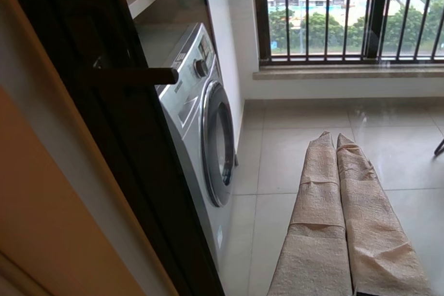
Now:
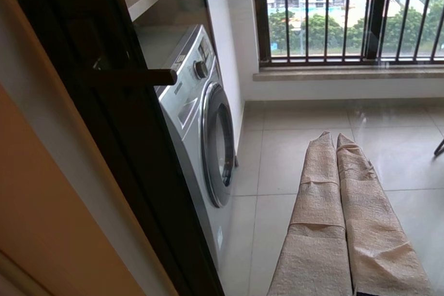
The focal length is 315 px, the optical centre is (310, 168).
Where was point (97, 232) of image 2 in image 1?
[97, 232]
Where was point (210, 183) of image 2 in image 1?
[210, 182]
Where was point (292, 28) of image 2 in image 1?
[291, 26]
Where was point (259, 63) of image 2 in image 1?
[259, 62]
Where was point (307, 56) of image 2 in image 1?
[307, 54]
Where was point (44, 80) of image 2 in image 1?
[43, 79]
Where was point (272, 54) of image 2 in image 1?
[272, 52]
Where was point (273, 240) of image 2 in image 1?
[273, 239]
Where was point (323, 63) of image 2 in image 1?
[324, 61]
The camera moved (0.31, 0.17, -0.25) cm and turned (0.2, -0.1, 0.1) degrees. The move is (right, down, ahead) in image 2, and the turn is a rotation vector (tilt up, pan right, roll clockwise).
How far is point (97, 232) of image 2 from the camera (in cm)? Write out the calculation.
In image 1: (97, 232)
Lens distortion: small
Corrected for the turn = (97, 232) rotated by (-0.2, 0.1, -0.1) degrees = (98, 233)
Parallax in x = 98 - 97 = 1 px, too small to triangulate
Depth: about 54.9 cm
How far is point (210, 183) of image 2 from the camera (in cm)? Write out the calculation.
In image 1: (210, 182)
Lens distortion: small
Corrected for the turn = (210, 182) rotated by (-0.2, 0.1, -0.1) degrees = (211, 183)
Parallax in x = 211 - 210 = 1 px, too small to triangulate
Depth: about 106.8 cm
